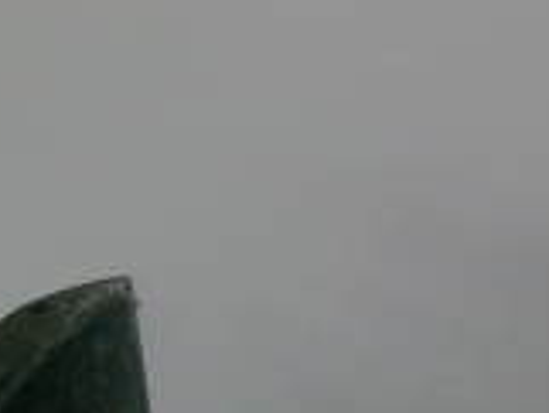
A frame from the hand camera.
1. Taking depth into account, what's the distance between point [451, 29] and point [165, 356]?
12.4 cm
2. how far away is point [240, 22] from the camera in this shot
23.9 cm
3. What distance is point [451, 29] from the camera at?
21.6 cm
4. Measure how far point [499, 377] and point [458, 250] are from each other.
3.3 cm
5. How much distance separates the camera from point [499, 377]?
13.7 cm
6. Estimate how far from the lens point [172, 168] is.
19.9 cm
